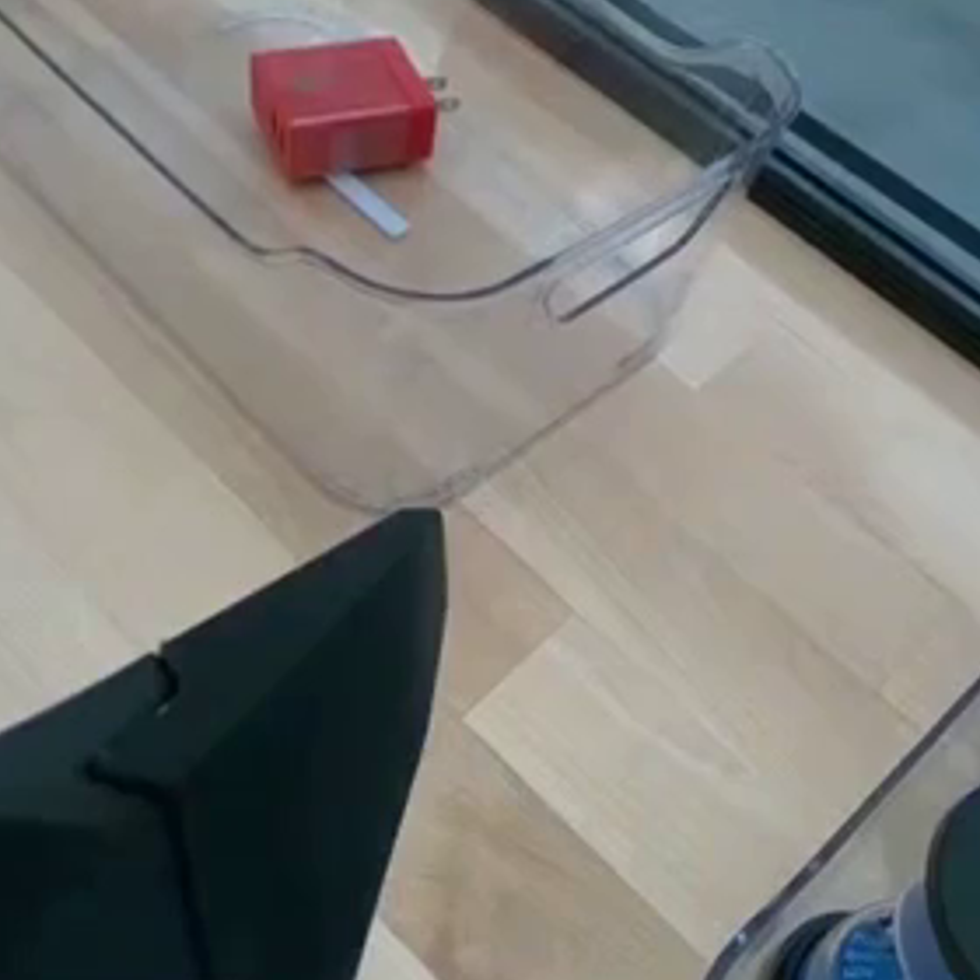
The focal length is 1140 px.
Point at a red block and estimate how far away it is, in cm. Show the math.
Position in the image: (344, 96)
Edge pixels: (258, 119), (435, 98)
Apparent size = sqrt((435 - 258)^2 + (119 - 98)^2) = 178 px
Actual size: about 6.3 cm
Distance from the camera = focal length * actual size / apparent size = 1140 * 6.3 / 178 = 40.3 cm
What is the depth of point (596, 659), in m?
0.323
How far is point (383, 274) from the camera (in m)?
0.398
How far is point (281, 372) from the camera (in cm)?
36.0
